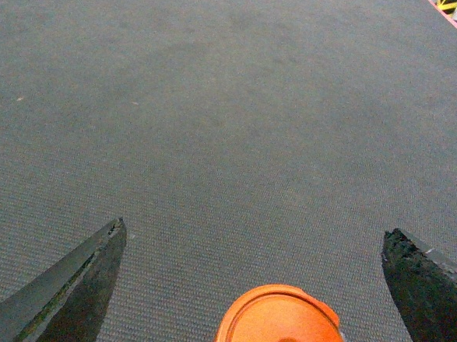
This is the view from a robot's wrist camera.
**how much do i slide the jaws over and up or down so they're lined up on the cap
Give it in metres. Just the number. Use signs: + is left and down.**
-0.013, +0.019

